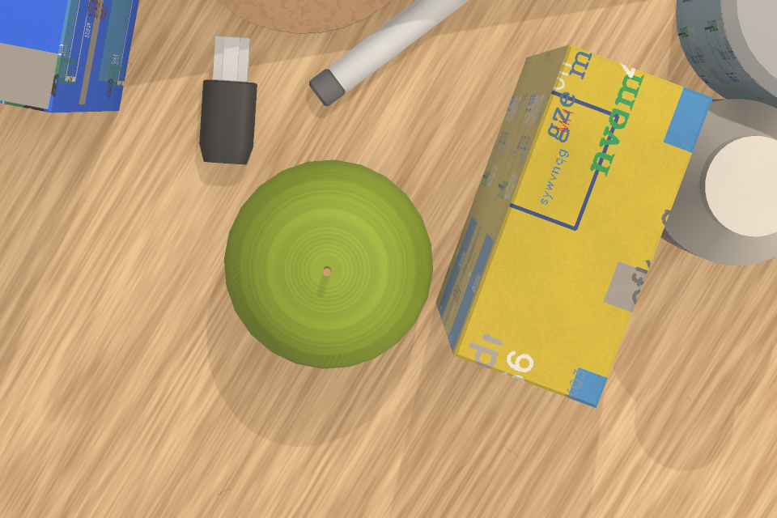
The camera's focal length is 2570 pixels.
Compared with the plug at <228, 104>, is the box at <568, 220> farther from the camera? no
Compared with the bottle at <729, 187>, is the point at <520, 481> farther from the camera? yes
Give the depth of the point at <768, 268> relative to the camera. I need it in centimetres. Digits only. 88.7
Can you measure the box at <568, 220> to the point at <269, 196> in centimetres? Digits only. 16.6
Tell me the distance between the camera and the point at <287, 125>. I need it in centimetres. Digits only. 88.3
